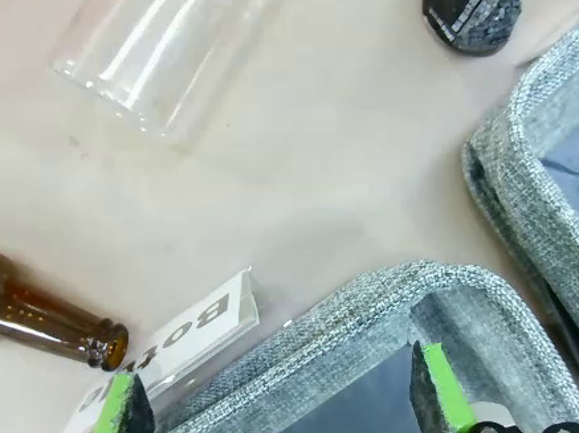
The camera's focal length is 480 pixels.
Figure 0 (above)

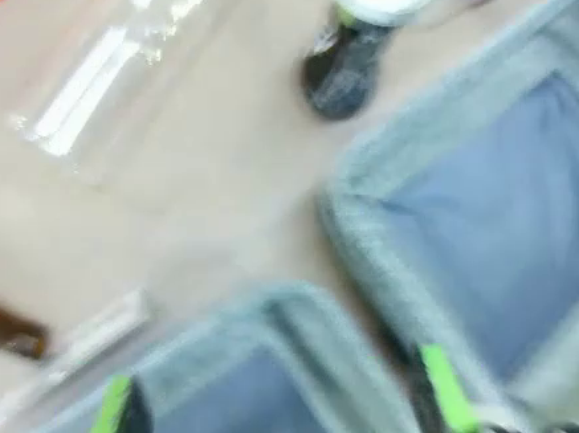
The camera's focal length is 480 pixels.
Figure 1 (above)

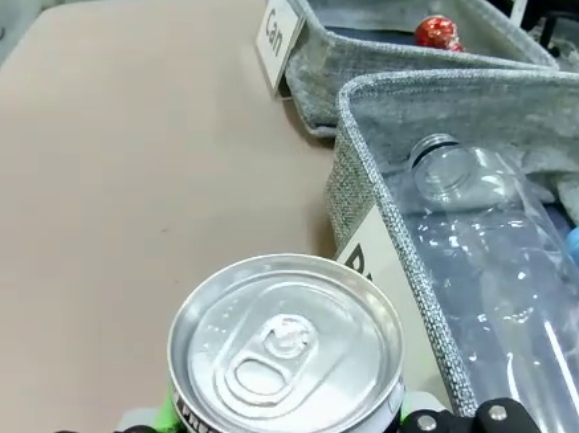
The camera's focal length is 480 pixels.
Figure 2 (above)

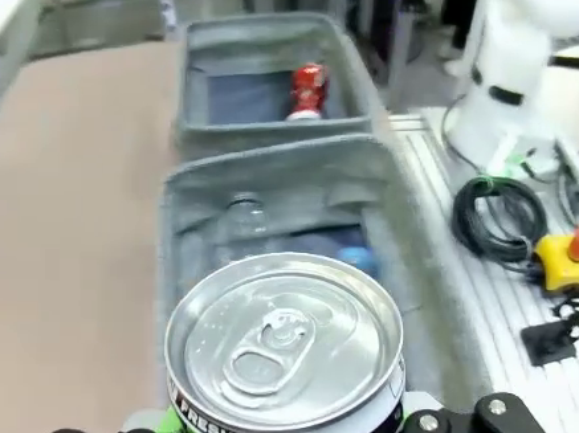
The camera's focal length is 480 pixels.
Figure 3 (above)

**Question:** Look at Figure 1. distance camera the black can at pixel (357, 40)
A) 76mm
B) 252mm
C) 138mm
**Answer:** B)

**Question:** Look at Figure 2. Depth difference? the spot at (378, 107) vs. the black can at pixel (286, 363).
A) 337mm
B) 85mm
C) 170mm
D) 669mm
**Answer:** C)

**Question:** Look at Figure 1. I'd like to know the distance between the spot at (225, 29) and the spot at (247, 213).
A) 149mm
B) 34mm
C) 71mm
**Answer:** A)

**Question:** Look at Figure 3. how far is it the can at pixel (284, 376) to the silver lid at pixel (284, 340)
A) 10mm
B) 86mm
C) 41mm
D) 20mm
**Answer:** A)

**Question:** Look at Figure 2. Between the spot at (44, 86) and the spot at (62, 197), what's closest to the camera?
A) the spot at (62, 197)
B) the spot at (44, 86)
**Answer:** A)

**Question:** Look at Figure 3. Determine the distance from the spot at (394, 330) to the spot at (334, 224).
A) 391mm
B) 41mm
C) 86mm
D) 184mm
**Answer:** A)

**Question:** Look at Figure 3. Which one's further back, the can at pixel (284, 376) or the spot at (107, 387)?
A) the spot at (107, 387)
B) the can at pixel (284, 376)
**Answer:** A)

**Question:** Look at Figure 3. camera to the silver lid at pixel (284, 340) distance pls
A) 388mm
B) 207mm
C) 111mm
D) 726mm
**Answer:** C)

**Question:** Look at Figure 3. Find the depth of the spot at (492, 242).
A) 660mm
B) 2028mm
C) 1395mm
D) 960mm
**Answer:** A)

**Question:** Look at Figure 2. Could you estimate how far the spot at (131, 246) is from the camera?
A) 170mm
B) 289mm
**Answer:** B)

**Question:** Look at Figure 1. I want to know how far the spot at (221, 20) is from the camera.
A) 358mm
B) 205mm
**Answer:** A)

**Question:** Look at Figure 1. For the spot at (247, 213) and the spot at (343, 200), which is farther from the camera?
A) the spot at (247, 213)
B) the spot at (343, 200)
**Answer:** A)

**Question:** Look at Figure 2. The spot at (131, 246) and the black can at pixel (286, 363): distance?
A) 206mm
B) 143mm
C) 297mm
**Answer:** A)

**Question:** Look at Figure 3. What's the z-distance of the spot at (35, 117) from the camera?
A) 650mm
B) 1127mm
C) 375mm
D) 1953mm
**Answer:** A)

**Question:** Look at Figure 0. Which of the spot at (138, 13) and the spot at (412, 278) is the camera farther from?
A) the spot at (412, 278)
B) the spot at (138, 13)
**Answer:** B)

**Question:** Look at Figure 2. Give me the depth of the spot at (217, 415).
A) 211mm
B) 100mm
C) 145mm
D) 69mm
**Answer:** B)

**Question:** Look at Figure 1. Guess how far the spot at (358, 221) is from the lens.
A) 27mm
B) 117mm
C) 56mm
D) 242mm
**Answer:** D)

